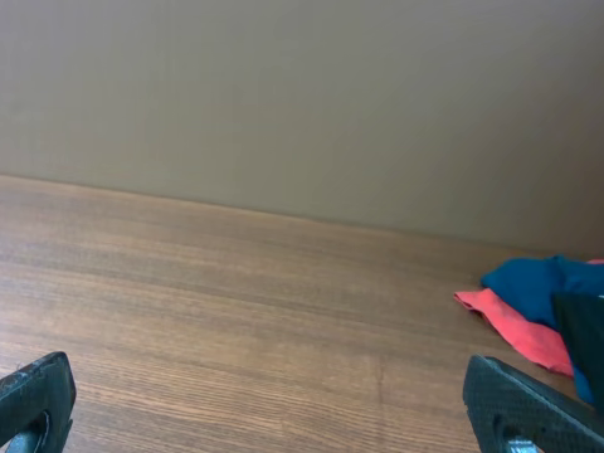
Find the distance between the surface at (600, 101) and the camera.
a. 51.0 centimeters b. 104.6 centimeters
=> a
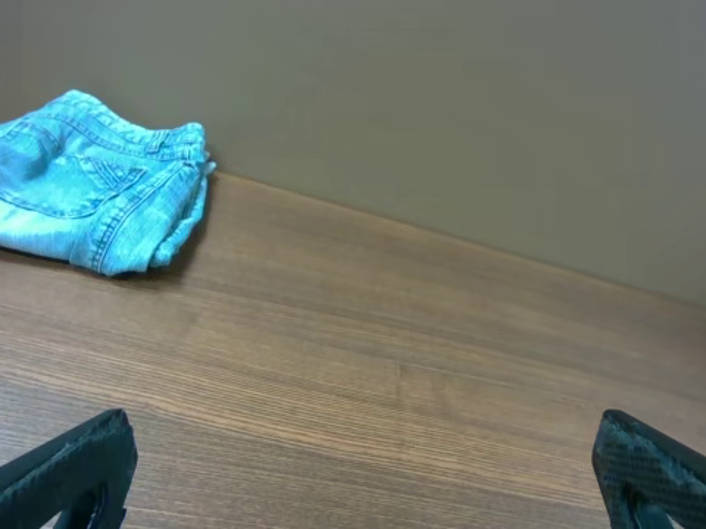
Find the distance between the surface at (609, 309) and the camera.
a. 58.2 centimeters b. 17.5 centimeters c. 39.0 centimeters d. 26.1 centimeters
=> a
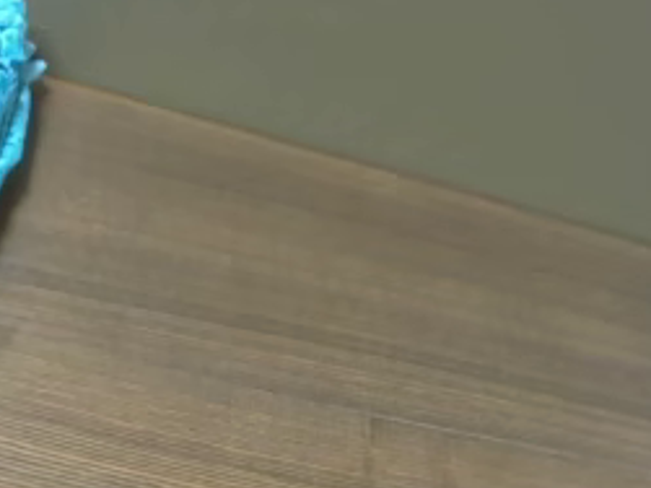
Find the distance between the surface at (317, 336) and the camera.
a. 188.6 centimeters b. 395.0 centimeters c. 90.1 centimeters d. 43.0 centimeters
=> d
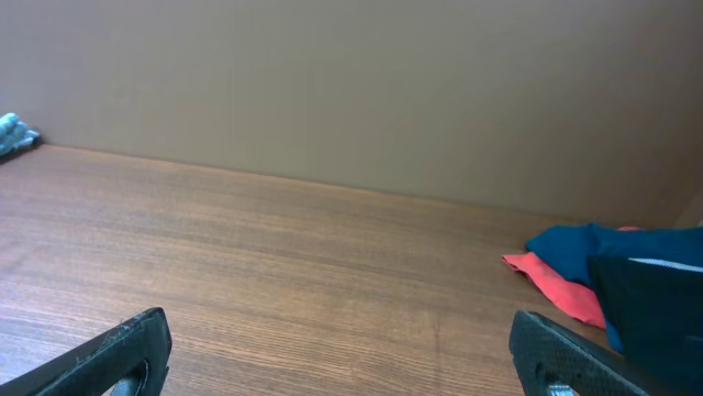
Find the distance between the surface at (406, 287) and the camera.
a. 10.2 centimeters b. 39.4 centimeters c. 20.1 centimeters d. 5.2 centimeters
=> b
